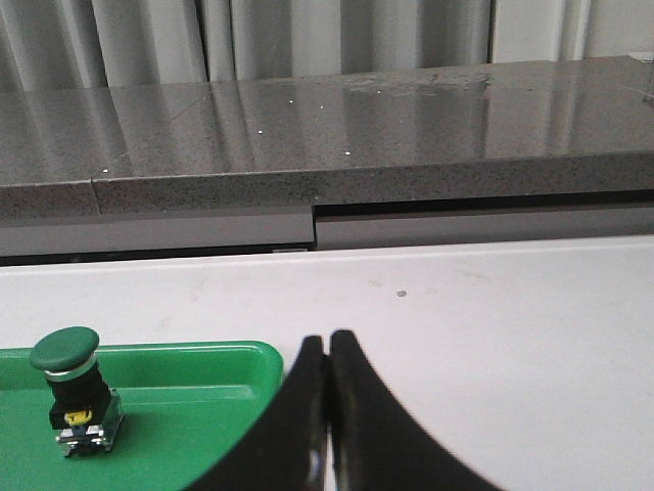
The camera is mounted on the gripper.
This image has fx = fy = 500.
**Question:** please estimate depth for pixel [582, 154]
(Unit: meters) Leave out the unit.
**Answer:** 0.495

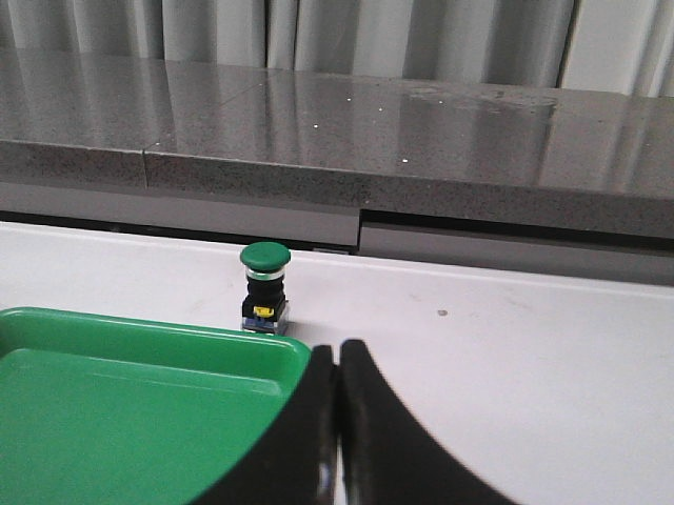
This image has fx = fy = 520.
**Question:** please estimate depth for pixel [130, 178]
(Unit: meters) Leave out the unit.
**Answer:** 0.539

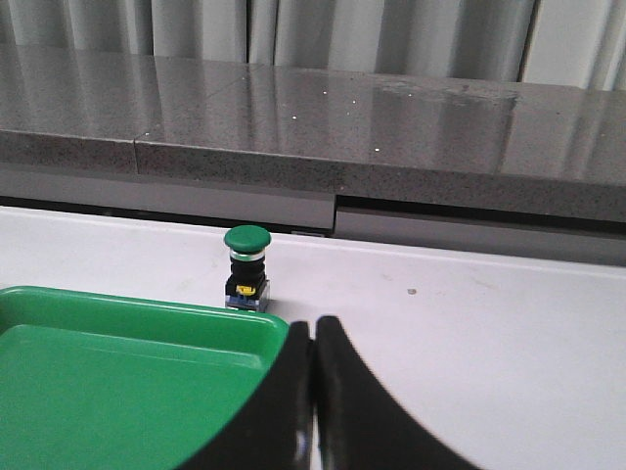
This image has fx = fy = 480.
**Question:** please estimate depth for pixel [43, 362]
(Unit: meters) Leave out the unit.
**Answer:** 0.356

